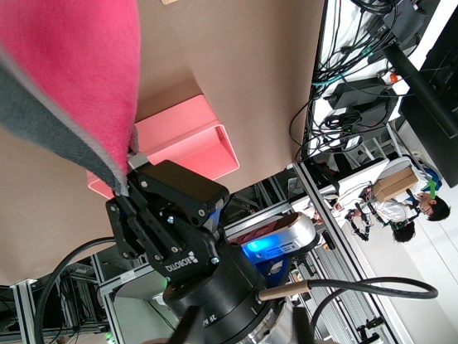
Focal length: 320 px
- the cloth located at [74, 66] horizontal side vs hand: Left
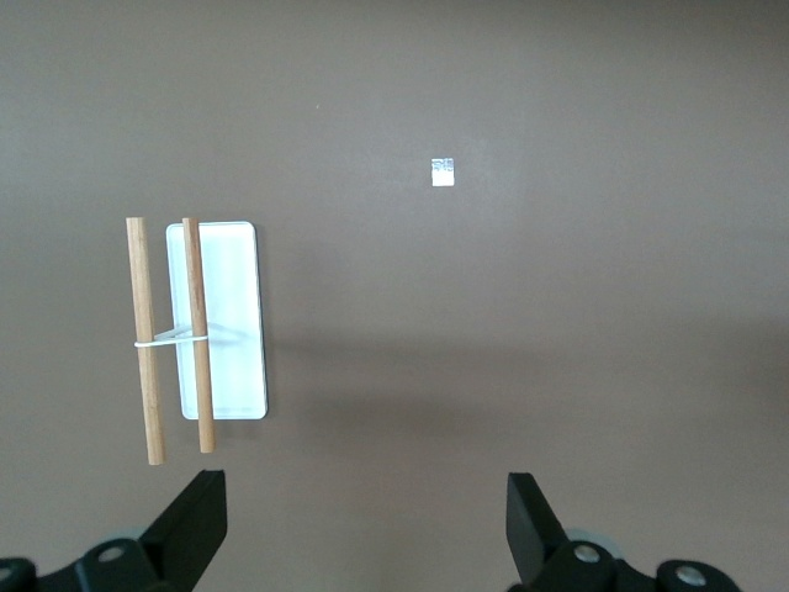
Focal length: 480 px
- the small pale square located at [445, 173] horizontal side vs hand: Right
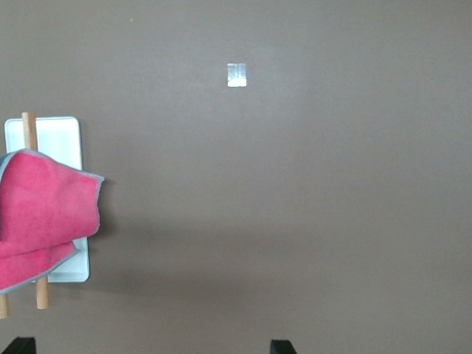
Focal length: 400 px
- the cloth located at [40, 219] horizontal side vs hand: Left
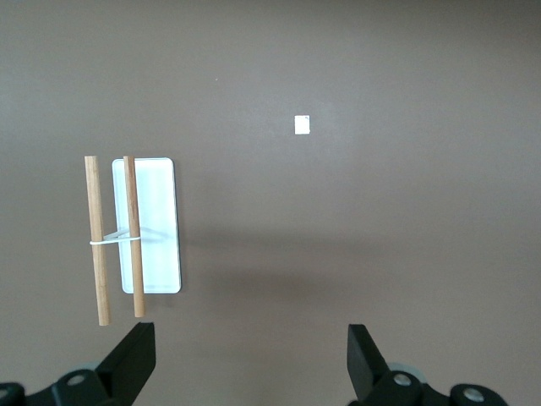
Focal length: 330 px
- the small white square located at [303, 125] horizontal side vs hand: Right
